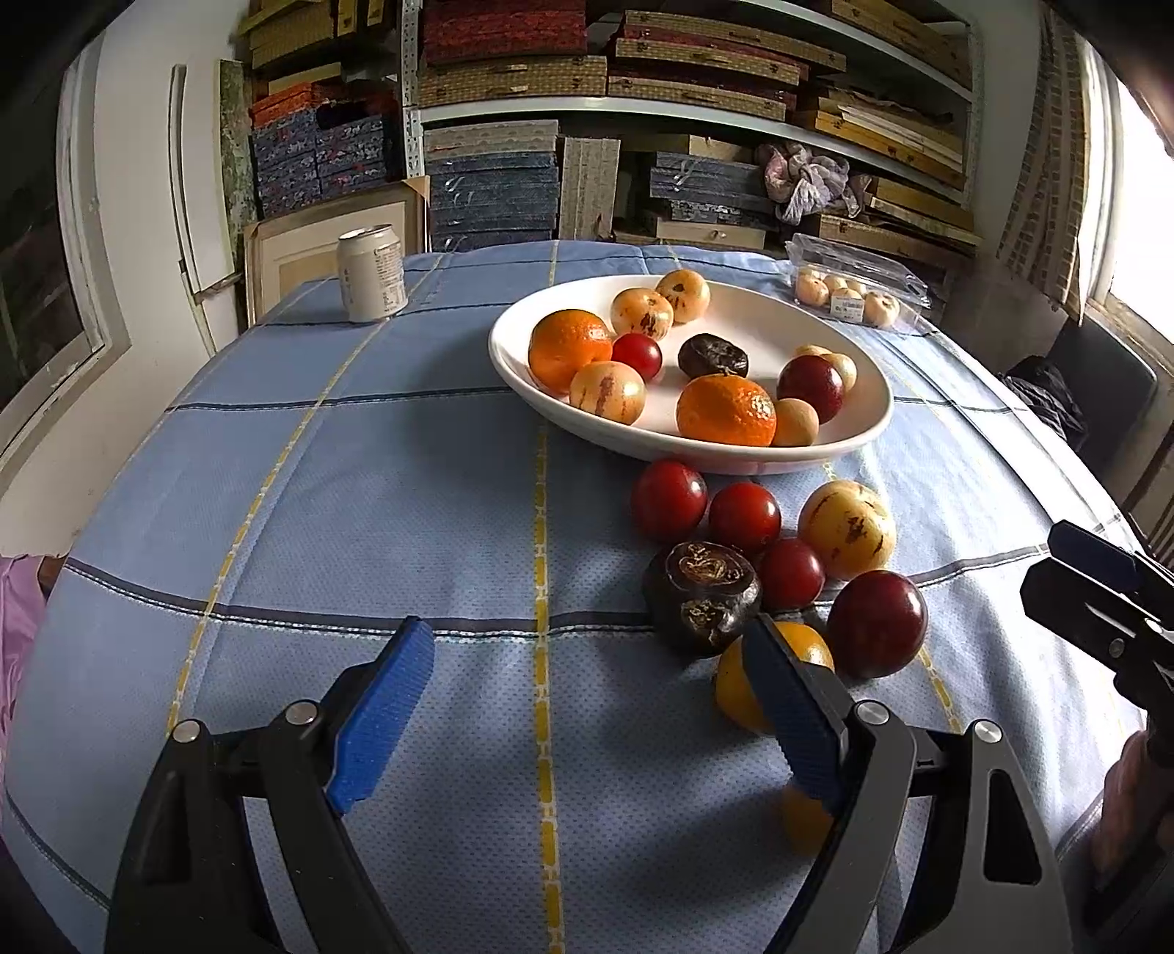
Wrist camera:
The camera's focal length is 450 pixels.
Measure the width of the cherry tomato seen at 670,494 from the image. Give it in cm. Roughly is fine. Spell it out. three centimetres
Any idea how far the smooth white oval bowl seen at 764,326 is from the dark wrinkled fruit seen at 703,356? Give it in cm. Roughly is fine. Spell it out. thirteen centimetres
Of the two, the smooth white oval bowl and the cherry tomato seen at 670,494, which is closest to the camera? the cherry tomato
